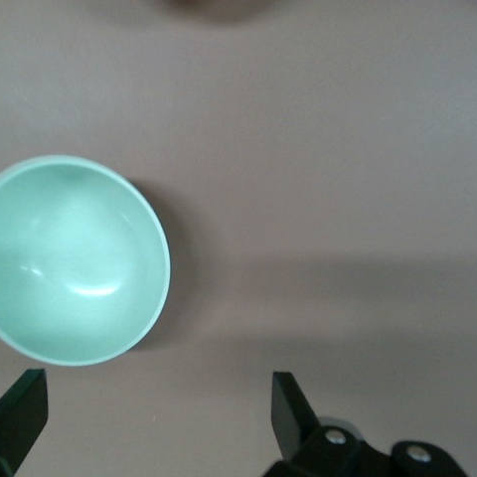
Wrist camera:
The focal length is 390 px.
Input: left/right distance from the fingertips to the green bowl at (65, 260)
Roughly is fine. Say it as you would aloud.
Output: Eight centimetres to the left.
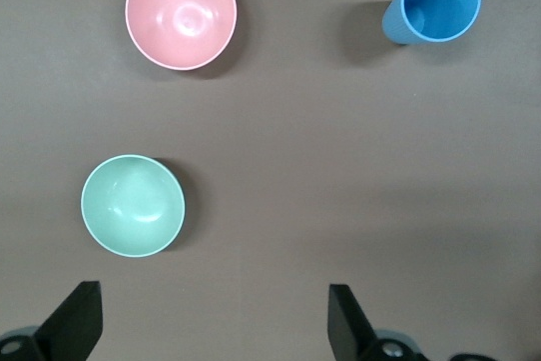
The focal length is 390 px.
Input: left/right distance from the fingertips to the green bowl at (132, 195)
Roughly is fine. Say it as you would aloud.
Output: Fourteen centimetres to the left.
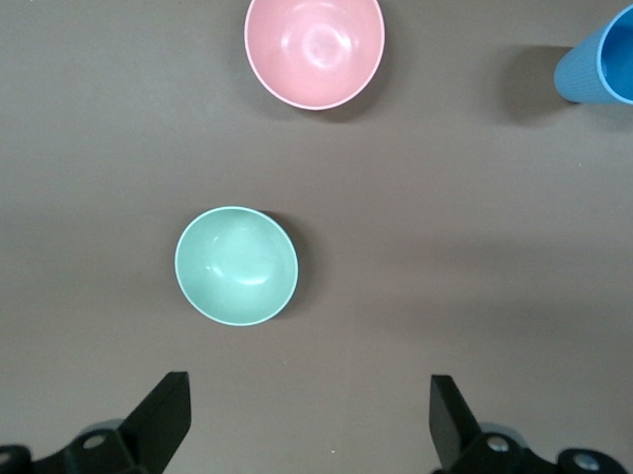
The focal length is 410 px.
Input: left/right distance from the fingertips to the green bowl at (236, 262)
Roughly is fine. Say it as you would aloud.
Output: Eleven centimetres to the left.
